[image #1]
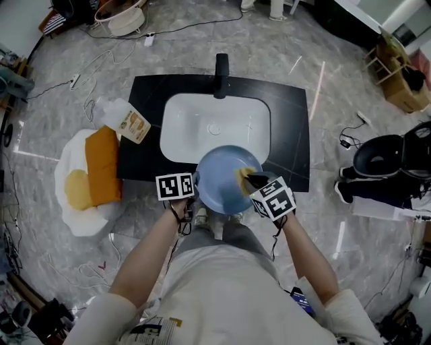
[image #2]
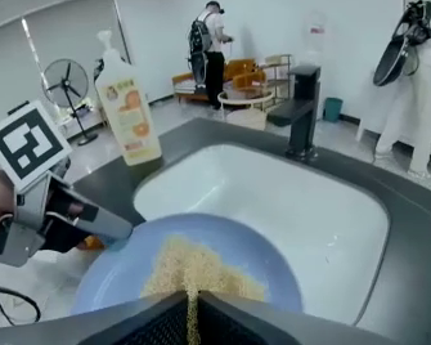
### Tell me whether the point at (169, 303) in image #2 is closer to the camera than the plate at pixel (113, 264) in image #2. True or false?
true

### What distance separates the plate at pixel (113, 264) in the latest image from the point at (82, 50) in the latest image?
About 4.0 meters, straight-line.

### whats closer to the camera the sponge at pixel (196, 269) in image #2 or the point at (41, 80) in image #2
The sponge at pixel (196, 269) in image #2 sits closer.

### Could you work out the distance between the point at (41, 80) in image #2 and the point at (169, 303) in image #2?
Just about 4.1 meters.

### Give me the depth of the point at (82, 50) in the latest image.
Roughly 2.7 meters.

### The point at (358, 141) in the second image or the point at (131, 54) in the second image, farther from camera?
The point at (131, 54) in the second image, by depth.

